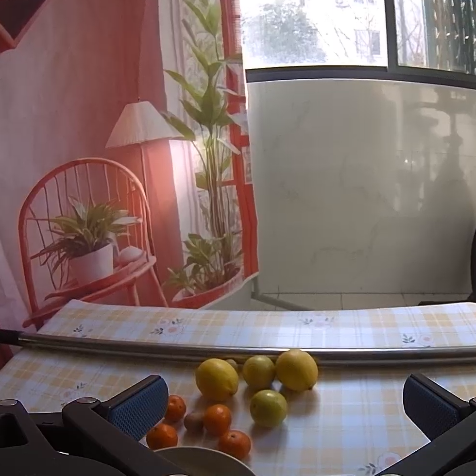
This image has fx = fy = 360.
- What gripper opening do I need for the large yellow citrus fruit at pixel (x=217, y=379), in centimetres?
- 6 centimetres
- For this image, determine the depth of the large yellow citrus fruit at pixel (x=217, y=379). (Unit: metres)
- 0.46 metres
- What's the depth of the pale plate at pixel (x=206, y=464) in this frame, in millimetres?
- 371 millimetres
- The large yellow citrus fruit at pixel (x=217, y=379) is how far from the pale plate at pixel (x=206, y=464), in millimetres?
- 120 millimetres
